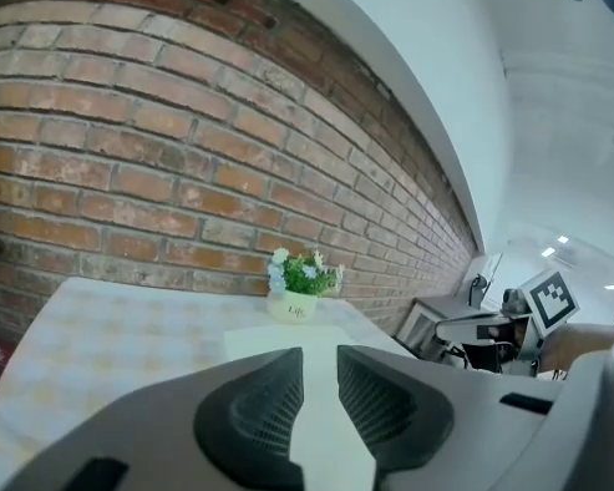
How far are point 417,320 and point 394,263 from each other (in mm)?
692

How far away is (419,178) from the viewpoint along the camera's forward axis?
70.4 centimetres

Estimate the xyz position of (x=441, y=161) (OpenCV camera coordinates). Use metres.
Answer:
(0.564, -0.366, 0.663)

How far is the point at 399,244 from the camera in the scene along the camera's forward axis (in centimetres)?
77.8

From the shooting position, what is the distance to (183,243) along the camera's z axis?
13.65 inches

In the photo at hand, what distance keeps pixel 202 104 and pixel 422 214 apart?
3.039ft

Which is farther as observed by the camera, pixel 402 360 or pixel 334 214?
pixel 334 214

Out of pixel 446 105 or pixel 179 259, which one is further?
pixel 446 105

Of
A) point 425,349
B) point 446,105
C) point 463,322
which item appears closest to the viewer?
point 463,322

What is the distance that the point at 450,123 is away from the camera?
470mm

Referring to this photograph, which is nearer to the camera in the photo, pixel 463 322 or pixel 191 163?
pixel 463 322

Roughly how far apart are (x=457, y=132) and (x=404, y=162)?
237 mm

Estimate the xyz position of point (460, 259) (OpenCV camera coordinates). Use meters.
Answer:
(1.547, 0.125, 1.578)

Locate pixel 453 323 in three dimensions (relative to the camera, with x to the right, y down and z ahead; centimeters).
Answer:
(20.2, 10.5, 20.5)

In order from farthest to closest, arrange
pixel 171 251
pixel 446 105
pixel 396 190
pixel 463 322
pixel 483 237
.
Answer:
1. pixel 483 237
2. pixel 396 190
3. pixel 446 105
4. pixel 171 251
5. pixel 463 322

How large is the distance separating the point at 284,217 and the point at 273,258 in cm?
11.6

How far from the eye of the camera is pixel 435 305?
109.5cm

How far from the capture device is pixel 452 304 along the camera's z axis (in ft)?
4.37

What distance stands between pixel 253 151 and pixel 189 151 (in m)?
0.12

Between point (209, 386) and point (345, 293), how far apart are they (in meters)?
0.66

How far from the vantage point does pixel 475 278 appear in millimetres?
1877

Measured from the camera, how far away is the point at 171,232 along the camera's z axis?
1.076ft

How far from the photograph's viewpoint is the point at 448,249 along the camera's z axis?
1.24 metres
